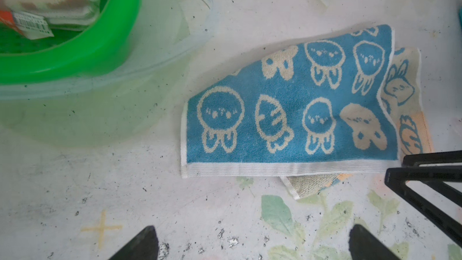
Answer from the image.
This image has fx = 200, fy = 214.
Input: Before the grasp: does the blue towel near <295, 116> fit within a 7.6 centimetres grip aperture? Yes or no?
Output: no
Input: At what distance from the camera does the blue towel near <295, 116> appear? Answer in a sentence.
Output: The depth is 22.4 centimetres.
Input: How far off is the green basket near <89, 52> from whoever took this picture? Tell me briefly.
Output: About 11.2 centimetres from the camera.
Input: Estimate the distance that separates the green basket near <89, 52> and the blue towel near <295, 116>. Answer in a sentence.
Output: I get 18.3 centimetres.
